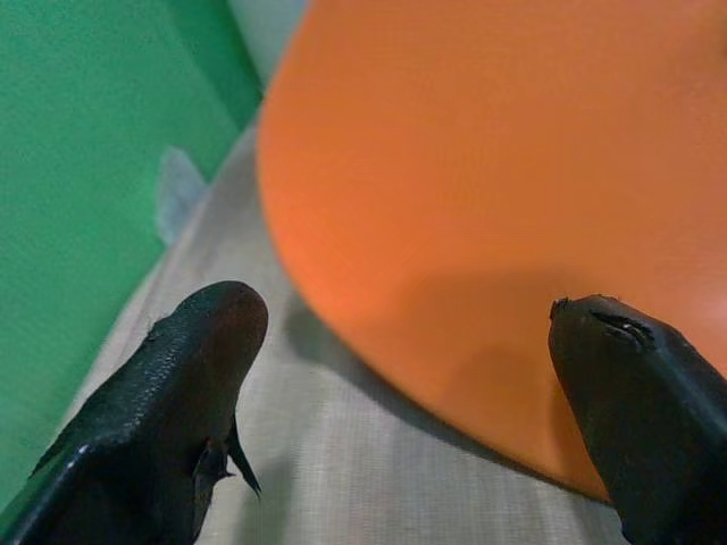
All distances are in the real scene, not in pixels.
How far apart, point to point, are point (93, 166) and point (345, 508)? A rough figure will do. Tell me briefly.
Roughly 0.16 m.
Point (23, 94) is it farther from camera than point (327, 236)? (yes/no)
yes
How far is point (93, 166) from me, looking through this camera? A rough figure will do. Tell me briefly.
0.18 m from the camera.
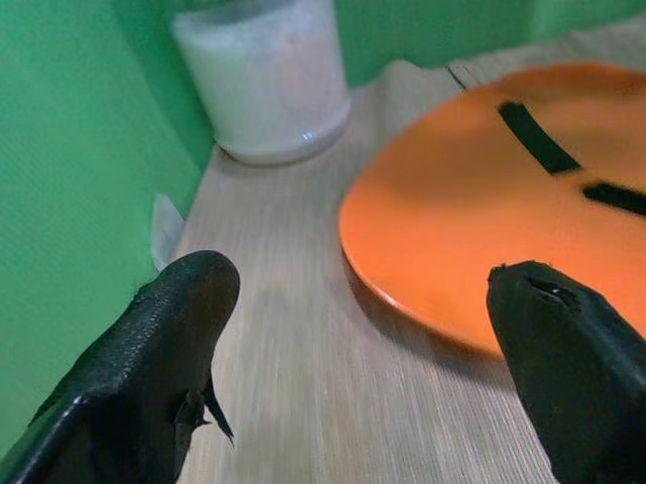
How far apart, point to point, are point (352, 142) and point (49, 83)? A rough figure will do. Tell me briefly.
Roughly 0.19 m.
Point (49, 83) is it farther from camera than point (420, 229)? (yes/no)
no
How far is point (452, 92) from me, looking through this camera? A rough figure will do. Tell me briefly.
0.32 m from the camera.
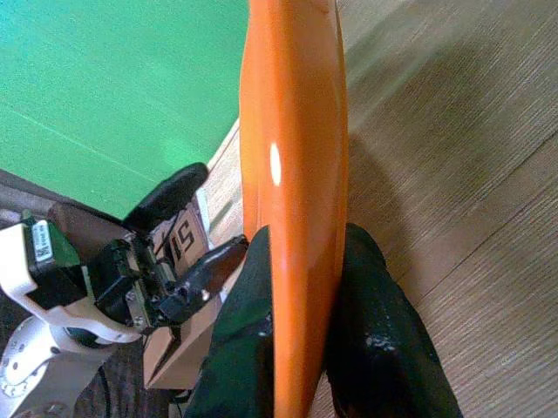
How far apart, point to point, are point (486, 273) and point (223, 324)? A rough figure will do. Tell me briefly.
Roughly 0.11 m.
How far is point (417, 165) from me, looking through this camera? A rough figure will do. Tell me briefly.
0.17 m from the camera.
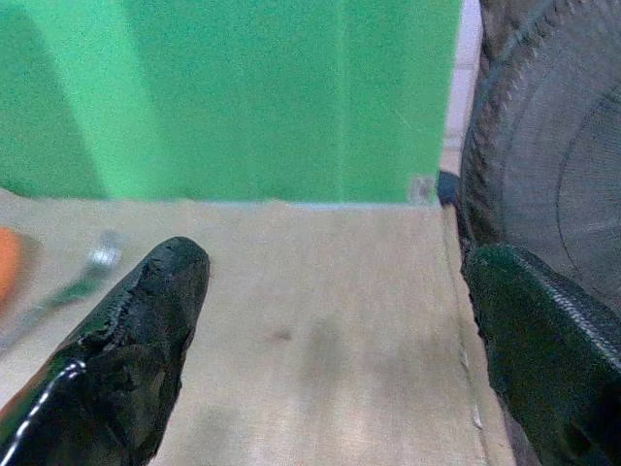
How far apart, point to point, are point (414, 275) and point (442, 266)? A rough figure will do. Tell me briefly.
Roughly 0.02 m.
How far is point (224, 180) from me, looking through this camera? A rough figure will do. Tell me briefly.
0.38 m from the camera.
